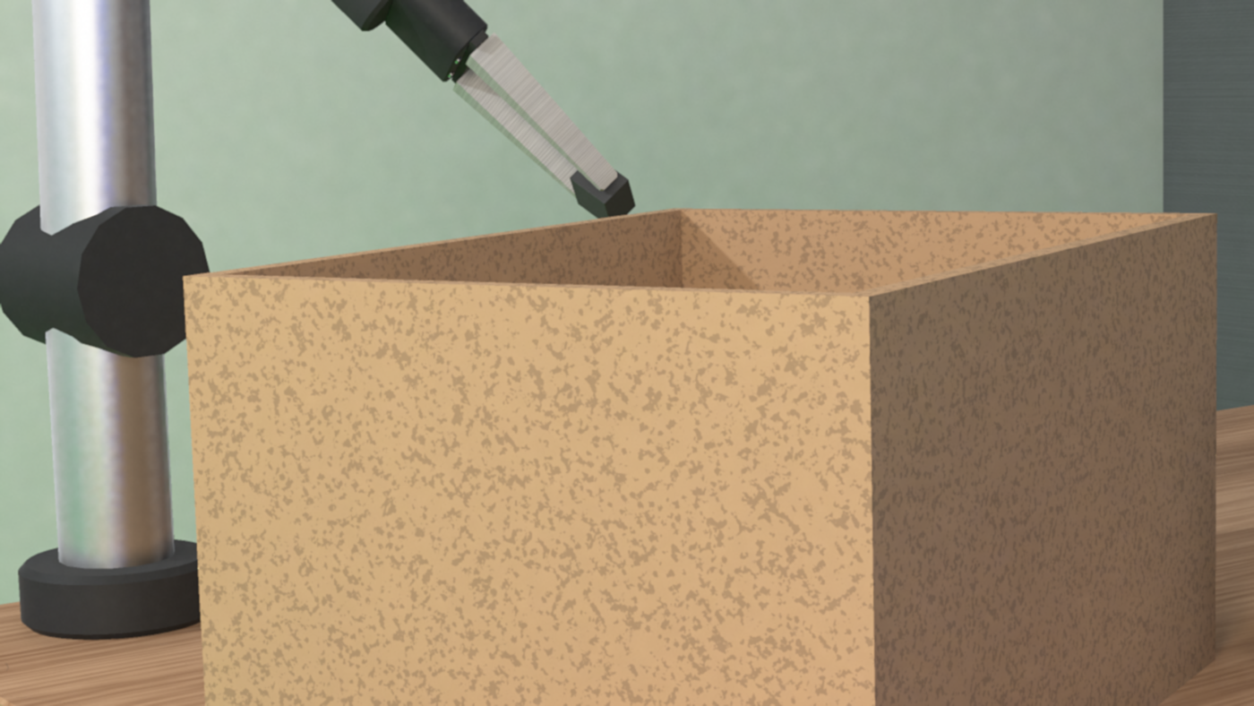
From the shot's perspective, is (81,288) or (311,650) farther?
(81,288)

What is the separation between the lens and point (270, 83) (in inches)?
149.89

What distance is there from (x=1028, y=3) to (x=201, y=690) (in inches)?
147.76

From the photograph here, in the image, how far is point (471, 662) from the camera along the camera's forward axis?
0.883 metres

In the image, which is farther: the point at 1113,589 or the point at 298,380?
the point at 1113,589

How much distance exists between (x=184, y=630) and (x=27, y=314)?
192 mm

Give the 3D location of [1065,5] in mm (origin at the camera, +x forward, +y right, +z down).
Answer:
(4707, 885, -700)

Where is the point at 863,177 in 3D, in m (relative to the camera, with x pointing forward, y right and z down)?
(4.473, 0.454, -0.336)

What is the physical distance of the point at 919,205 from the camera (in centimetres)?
455.2

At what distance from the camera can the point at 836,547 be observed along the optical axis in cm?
79.8

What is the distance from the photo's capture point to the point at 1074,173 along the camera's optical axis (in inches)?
187.42

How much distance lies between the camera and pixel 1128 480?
3.354 feet

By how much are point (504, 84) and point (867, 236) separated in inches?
14.32

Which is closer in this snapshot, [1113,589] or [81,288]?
[1113,589]

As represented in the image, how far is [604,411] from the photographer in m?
0.839

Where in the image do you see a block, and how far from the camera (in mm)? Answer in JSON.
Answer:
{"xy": [605, 199], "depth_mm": 1508}

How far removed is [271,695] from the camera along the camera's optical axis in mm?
935

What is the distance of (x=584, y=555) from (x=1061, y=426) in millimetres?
219
